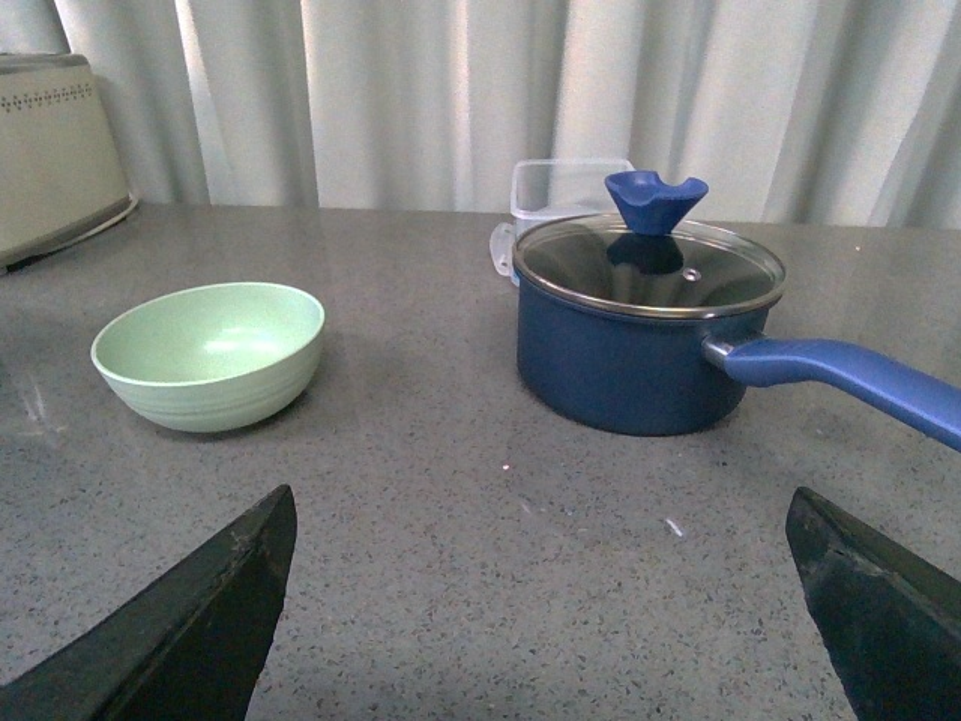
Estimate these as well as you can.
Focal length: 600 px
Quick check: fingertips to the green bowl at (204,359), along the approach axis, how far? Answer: ~11.4 in.
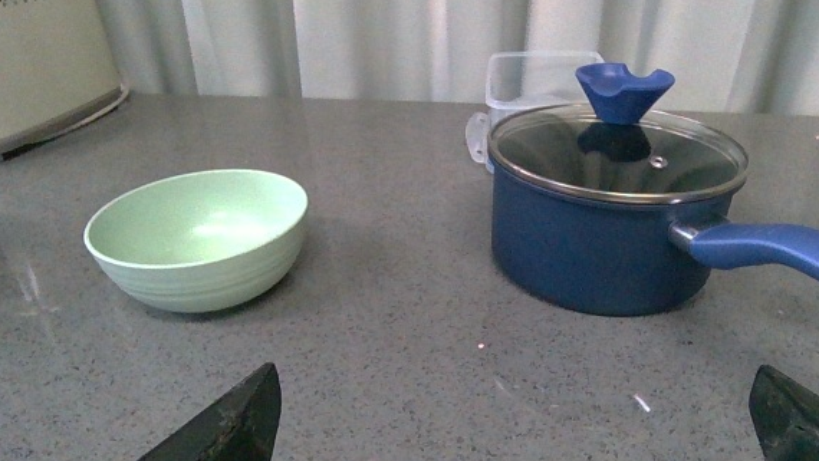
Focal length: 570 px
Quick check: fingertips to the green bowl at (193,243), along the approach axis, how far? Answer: ~11.4 in.
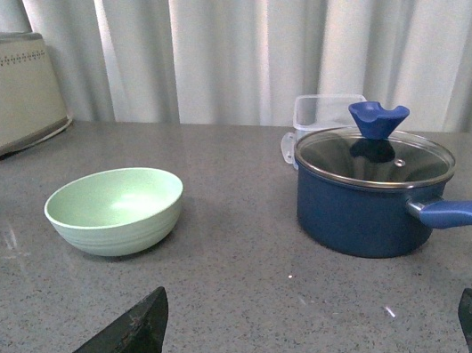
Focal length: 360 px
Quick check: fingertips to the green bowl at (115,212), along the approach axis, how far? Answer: ~11.4 in.
